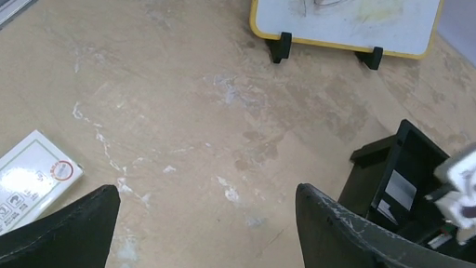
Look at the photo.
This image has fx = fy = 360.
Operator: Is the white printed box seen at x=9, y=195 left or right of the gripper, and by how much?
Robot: From here, 16.4 cm left.
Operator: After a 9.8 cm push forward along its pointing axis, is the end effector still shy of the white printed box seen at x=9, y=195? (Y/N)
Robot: N
